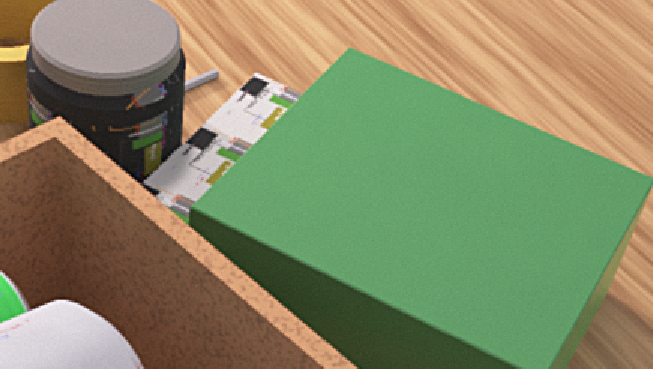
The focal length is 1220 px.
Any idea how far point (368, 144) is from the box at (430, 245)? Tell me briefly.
Just about 3.0 inches.
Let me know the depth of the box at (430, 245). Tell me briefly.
Roughly 23.3 inches from the viewpoint.
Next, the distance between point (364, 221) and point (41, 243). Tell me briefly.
Somewhere around 6.4 inches.
